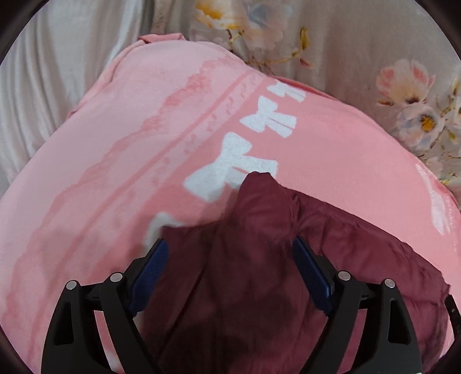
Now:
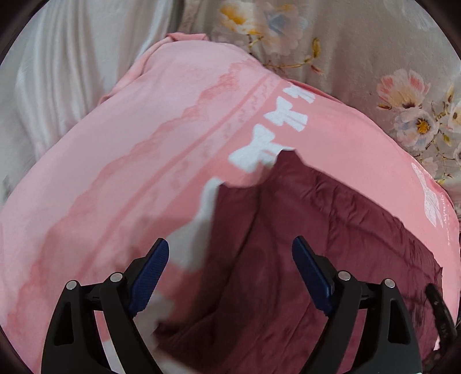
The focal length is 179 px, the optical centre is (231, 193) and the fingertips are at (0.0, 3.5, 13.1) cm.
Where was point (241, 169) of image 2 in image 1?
[200, 197]
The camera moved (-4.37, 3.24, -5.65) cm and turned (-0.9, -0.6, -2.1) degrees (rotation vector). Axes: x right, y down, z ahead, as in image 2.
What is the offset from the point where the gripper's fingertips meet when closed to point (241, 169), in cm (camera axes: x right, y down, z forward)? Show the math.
Match in image 1: (200, 197)
Lens distortion: small
Without the rotation = (200, 197) rotated by (0.9, 0.6, 2.1) degrees = (202, 193)
Parallax in x = 202 - 241 = -39 px
Pixels from centre = 202 - 231 = -29 px
Depth = (focal length · move right - pixels from centre · move ahead) / parallax = (179 · (-4.37) - (-29) · (-5.65)) / (-39) = (-782.23 - 163.85) / (-39) = -946.08 / (-39) = 24.3 cm
Right of the camera = (x - centre x) · depth / focal length = (241 - 231) · 24.3 / 179 = 1.4 cm
Down from the camera = (y - centre y) · depth / focal length = (169 - 193) · 24.3 / 179 = -3.3 cm
From the fingertips = (right, down, depth) - fingertips = (1.4, -3.3, 24.3) - (0.0, 3.5, 13.1) = (1.4, -6.8, 11.2) cm
Between the fingers? no
